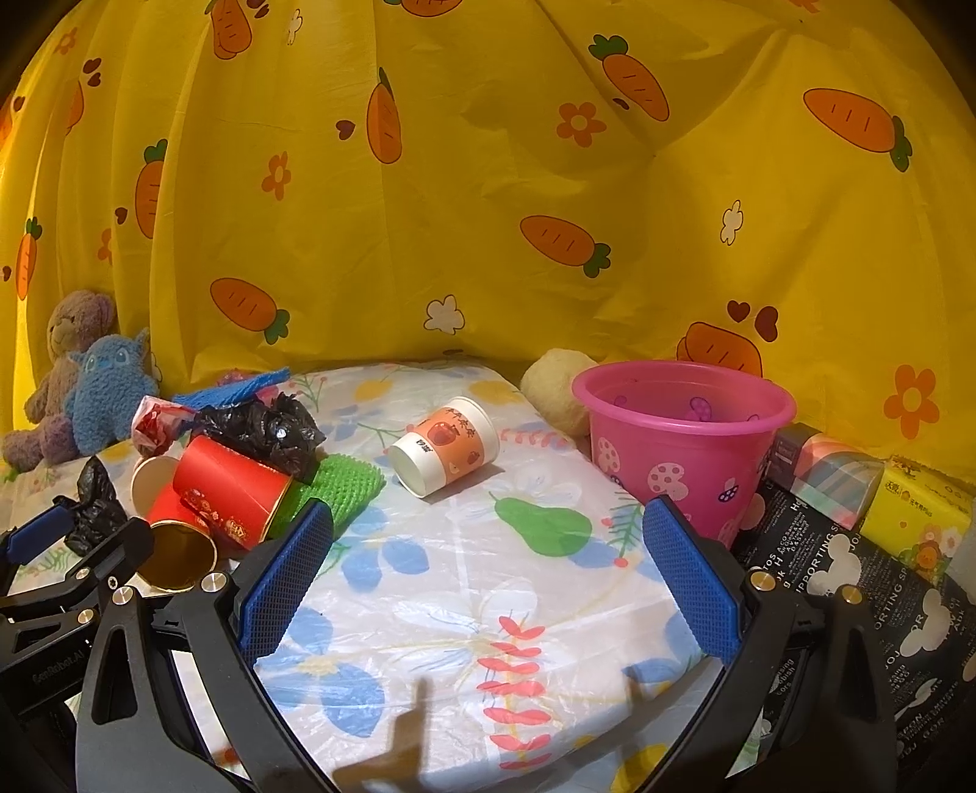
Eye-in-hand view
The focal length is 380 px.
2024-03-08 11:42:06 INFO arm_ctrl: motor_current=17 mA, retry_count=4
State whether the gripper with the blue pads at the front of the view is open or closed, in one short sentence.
The gripper is open.
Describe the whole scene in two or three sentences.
A surface covered with a floral-print sheet stands before a yellow curtain decorated with carrots and flowers. Paper cups, crumpled black plastic and stuffed toys are on the left and in the middle, while a pink bucket and some packages are on the right. Black gripper arms with blue pads reach in from the bottom of the view.
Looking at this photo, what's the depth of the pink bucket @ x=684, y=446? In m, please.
0.265
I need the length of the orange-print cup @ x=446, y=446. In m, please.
0.096
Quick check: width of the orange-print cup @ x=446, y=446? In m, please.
0.062
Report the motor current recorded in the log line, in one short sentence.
The motor current recorded is 17 mA.
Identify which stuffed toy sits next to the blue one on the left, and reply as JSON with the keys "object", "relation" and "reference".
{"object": "brown teddy bear", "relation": "next to", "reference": "blue stuffed toy"}
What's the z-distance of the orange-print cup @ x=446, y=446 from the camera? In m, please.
0.311
